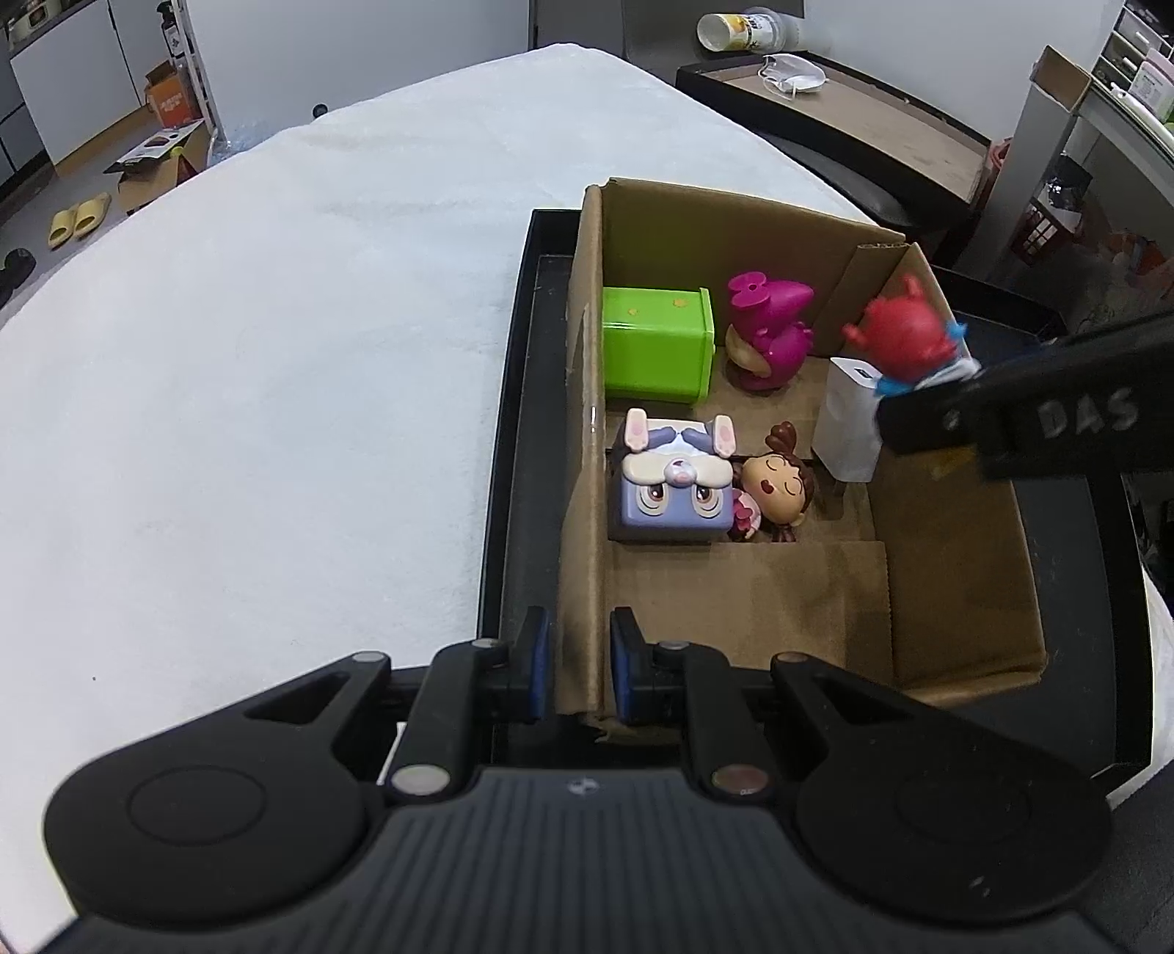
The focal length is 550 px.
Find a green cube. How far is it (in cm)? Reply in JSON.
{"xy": [657, 342], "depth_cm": 21.0}
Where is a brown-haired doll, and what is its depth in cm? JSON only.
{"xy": [778, 492], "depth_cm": 20.9}
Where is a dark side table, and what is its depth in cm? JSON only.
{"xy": [881, 118], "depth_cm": 52.8}
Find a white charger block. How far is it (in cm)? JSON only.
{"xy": [848, 419], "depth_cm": 20.4}
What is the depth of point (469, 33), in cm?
104.6
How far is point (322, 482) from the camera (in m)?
0.24
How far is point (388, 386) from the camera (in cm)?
26.1
